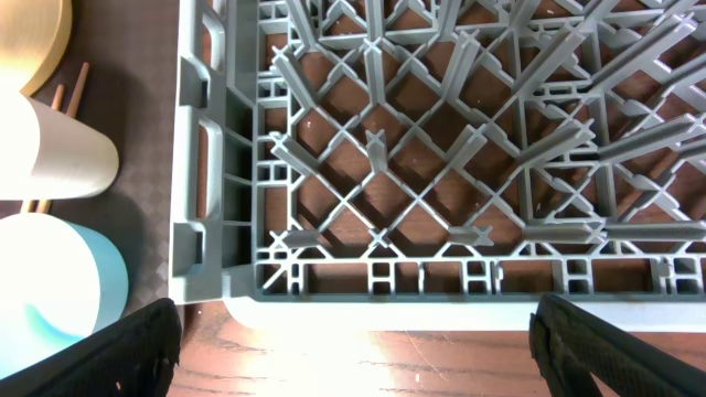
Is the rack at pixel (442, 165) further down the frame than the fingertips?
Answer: No
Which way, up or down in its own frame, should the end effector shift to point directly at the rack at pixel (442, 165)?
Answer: Down
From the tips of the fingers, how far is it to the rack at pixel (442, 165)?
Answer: About 20.2cm
